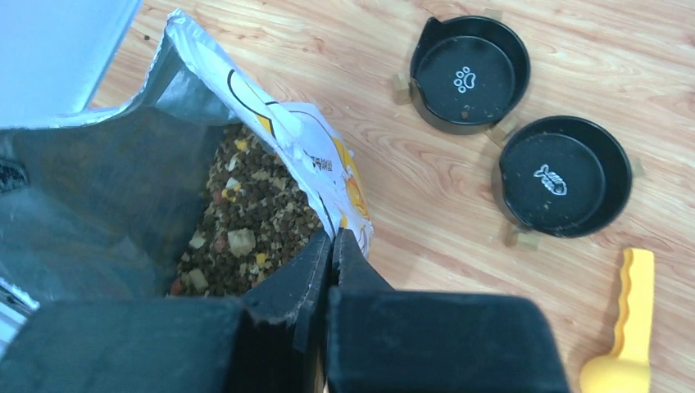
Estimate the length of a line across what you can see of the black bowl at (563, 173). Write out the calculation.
Actual span: about 12.3 cm
Edges: (543, 232), (584, 120)
Apparent span = sqrt((584 - 543)^2 + (232 - 120)^2) = 119 px
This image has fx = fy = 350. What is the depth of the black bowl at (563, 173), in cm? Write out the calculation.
Distance = focal length * actual span / apparent span = 350 * 12.3 / 119 = 36.2 cm
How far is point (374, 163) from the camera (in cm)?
43.9
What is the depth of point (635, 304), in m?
0.351
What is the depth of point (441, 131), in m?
0.423
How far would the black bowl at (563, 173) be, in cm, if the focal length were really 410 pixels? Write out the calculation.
Distance = focal length * actual span / apparent span = 410 * 12.3 / 119 = 42.4 cm
